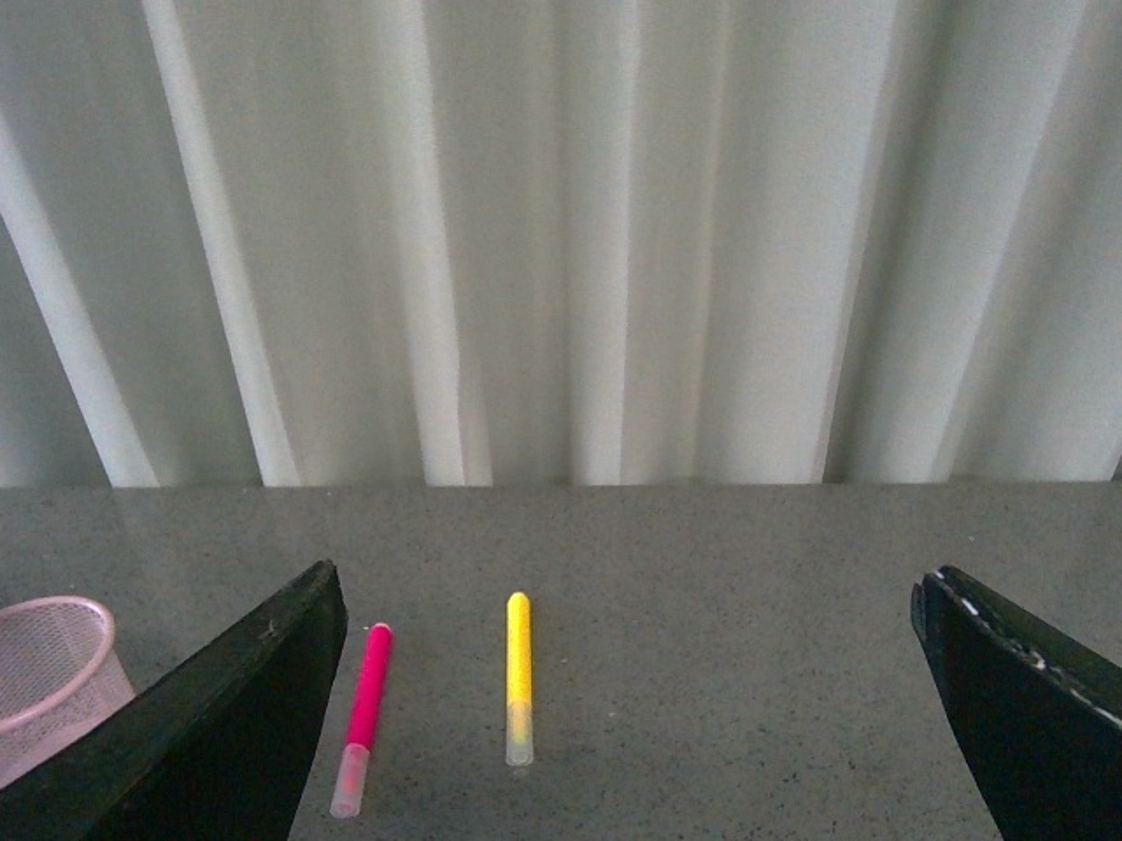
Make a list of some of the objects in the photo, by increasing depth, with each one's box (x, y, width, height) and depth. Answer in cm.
- pink marker: [330, 624, 63, 194]; 37.0 cm
- pink mesh basket: [0, 596, 135, 192]; 38.0 cm
- yellow marker: [507, 592, 26, 174]; 43.3 cm

